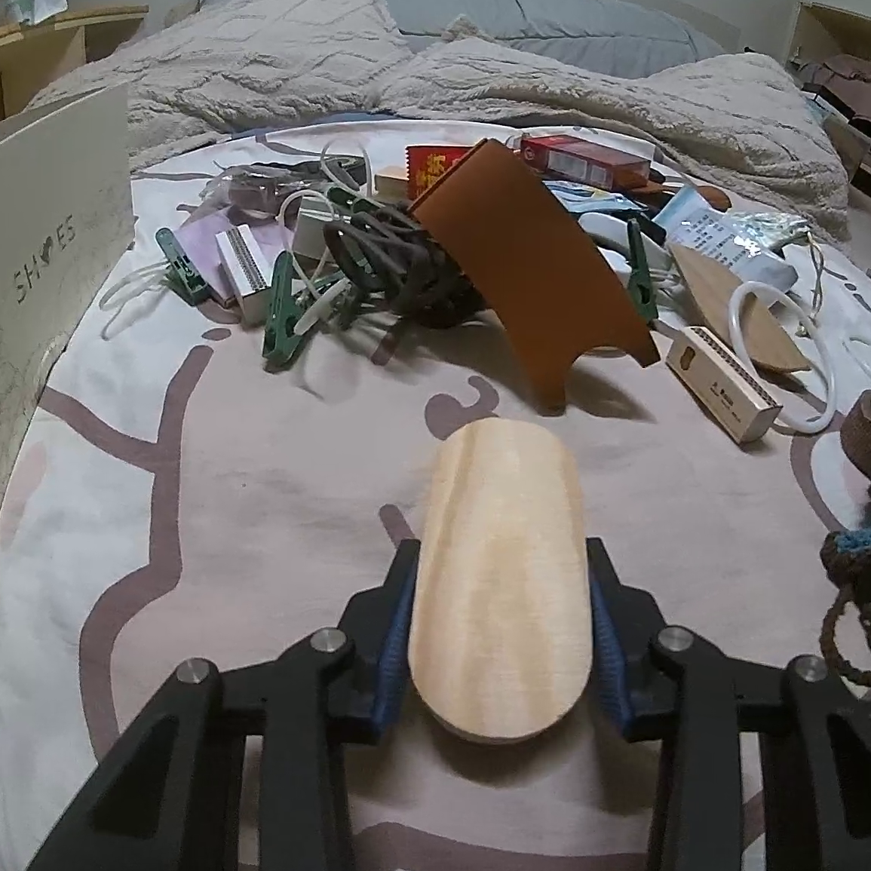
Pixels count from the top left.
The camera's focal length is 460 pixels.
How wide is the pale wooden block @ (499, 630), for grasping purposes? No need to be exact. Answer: Approximately 4 centimeters.
